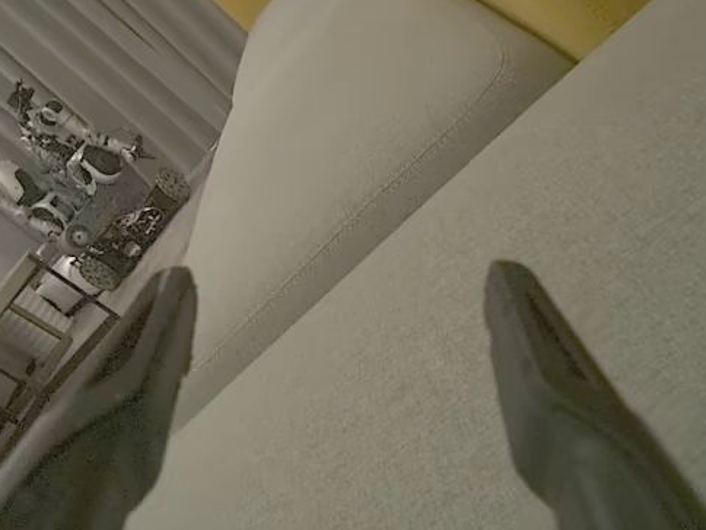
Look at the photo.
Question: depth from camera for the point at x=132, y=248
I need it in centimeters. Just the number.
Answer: 349.2

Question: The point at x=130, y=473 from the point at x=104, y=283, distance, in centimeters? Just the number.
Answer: 361.5

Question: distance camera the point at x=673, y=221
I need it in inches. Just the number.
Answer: 10.8

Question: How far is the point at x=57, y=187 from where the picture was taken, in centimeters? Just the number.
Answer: 370.4

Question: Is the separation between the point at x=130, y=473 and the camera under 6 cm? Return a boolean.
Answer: False

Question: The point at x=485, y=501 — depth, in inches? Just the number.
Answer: 10.1

